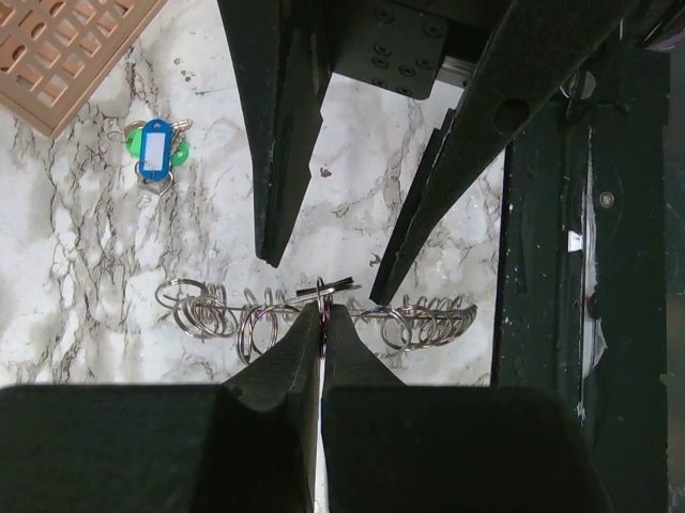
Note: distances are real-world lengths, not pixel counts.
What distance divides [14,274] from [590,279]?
1.411ft

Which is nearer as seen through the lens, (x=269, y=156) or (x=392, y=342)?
(x=269, y=156)

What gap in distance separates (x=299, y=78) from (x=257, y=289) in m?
0.208

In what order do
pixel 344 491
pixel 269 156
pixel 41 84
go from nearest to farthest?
pixel 344 491 < pixel 269 156 < pixel 41 84

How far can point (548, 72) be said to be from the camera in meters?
0.088

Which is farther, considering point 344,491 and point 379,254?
point 379,254

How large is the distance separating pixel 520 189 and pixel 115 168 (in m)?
0.317

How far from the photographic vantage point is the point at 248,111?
11.9 centimetres

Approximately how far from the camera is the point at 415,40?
0.125 meters

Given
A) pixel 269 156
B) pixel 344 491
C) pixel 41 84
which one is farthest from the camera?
pixel 41 84

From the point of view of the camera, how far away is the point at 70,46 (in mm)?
298

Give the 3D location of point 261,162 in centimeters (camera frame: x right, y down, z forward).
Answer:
(-2.6, -3.0, 12.9)

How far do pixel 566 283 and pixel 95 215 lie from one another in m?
0.361

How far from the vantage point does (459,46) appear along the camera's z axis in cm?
12.9

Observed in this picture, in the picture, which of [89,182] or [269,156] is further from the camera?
[89,182]

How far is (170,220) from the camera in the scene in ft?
1.040

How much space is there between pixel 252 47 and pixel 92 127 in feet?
0.945

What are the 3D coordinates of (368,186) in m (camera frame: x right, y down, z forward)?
(0.017, -0.058, 0.325)

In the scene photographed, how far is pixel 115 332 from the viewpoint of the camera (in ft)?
0.991

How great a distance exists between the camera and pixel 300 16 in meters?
0.107

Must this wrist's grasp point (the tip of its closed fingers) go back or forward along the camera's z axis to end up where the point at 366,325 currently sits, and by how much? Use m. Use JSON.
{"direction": "forward", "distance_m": 0.158}

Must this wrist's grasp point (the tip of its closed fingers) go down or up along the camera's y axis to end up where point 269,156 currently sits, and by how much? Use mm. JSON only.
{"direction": "up", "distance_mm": 51}

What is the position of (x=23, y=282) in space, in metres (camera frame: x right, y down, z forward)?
(-0.239, 0.016, 0.307)

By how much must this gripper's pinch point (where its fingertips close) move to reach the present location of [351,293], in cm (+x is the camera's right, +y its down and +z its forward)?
(1.1, 0.5, 16.1)

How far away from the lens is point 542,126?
336 mm

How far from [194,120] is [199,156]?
0.031m

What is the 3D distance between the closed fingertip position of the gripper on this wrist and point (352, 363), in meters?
0.058
